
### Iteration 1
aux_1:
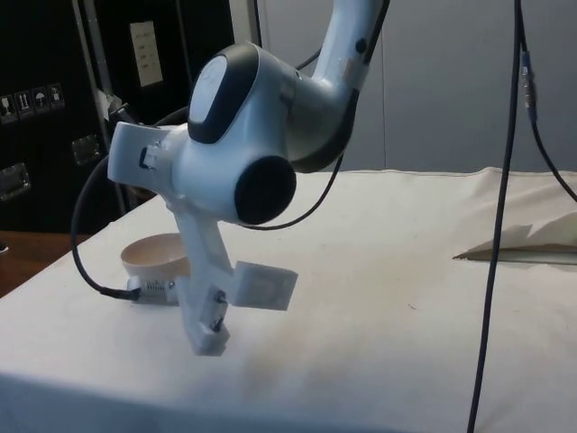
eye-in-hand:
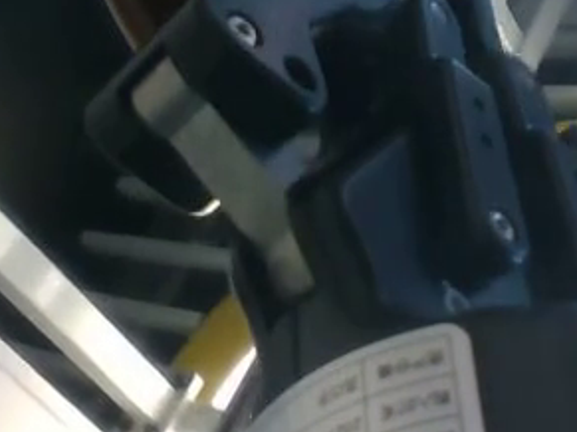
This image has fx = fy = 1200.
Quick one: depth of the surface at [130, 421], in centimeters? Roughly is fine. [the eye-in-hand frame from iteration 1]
258 cm

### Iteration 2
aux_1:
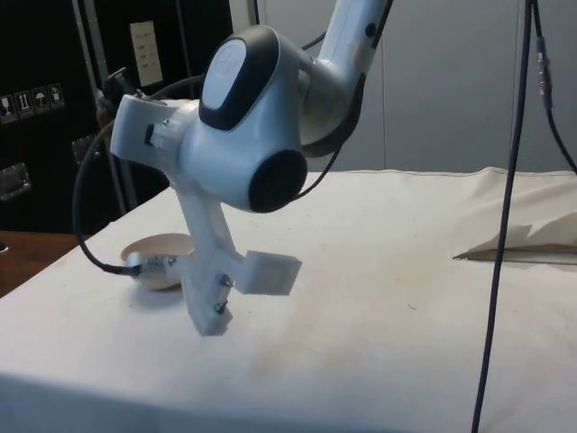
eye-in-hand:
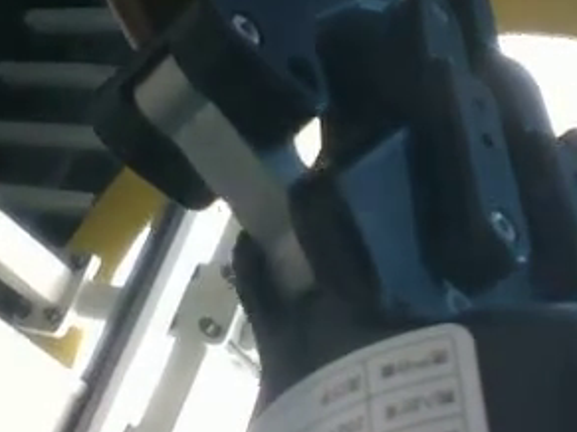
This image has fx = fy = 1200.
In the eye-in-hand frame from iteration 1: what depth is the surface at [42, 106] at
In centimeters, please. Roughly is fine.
315 cm
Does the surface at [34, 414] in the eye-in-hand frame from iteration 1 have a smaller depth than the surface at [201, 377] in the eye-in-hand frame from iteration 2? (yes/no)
Yes
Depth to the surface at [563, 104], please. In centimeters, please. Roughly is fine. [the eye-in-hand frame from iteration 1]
266 cm
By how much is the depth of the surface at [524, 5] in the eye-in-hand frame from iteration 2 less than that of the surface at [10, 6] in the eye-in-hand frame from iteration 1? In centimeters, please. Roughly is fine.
64 cm
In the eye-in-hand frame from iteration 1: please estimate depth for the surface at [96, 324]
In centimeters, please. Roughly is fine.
236 cm
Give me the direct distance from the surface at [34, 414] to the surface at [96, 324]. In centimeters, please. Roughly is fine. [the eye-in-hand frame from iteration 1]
65 cm
